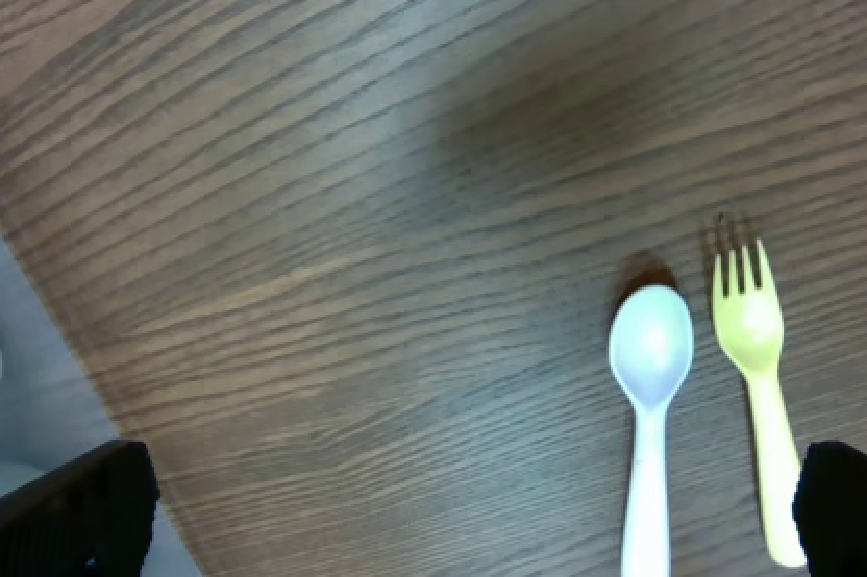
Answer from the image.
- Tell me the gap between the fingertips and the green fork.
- From the end effector fingertips to the green fork it is 195 mm.
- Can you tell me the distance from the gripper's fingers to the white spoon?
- Straight-line range from the fingertips to the white spoon: 179 mm.
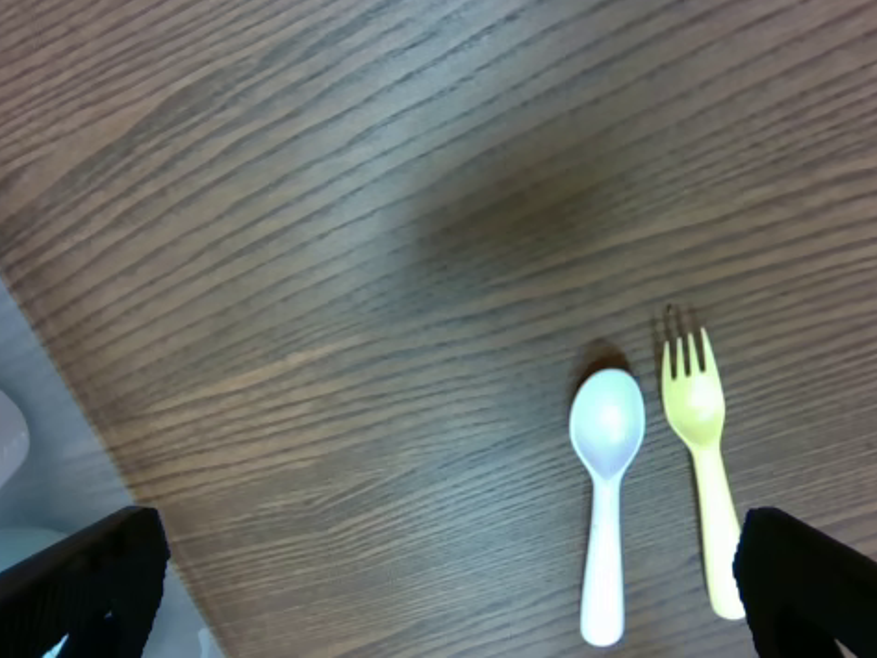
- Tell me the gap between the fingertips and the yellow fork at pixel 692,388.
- From the end effector fingertips to the yellow fork it is 195 mm.
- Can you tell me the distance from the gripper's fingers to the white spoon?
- Straight-line range from the fingertips to the white spoon: 178 mm.
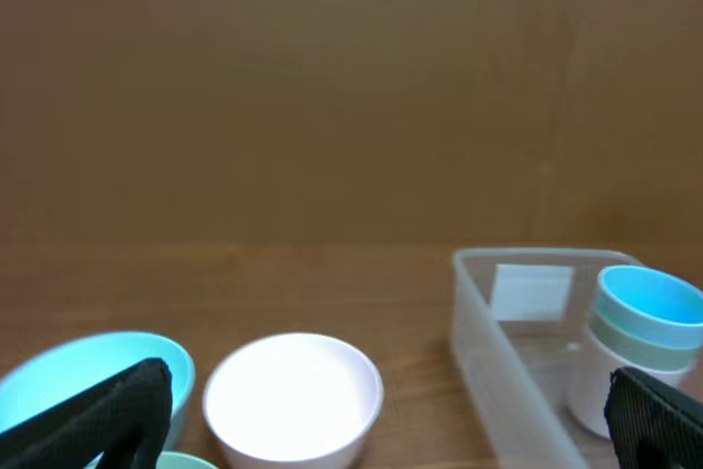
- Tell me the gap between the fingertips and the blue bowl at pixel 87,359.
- From the end effector fingertips to the blue bowl at pixel 87,359 it is 336 mm.
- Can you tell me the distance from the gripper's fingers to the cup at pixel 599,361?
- Straight-line range from the fingertips to the cup at pixel 599,361: 282 mm.
